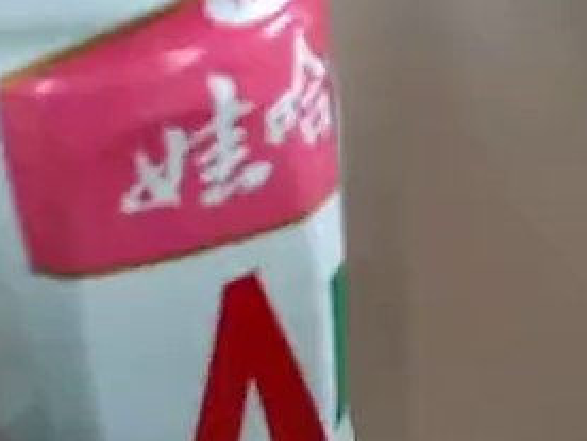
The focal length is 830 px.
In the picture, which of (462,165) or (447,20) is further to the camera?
(447,20)

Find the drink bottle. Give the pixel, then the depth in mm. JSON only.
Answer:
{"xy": [96, 226], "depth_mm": 72}

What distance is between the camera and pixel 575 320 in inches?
9.94

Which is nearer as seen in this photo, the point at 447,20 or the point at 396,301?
the point at 396,301

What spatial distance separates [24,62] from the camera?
0.213 ft

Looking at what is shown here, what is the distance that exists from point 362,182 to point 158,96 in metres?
0.24

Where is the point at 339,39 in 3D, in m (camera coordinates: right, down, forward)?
(0.021, -0.086, 0.392)

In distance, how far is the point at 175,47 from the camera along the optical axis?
0.07 meters

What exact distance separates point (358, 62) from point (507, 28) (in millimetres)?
78

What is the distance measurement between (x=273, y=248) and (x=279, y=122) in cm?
1.3

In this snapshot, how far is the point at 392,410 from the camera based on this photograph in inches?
9.01

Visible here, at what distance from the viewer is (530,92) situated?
35.2 cm

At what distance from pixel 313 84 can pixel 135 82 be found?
0.02m

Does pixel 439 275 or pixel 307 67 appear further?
pixel 439 275

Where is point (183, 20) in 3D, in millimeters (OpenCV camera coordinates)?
(-9, -17, 68)

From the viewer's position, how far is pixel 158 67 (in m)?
0.07

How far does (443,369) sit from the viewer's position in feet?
0.78

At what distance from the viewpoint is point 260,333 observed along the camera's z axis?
0.09 m
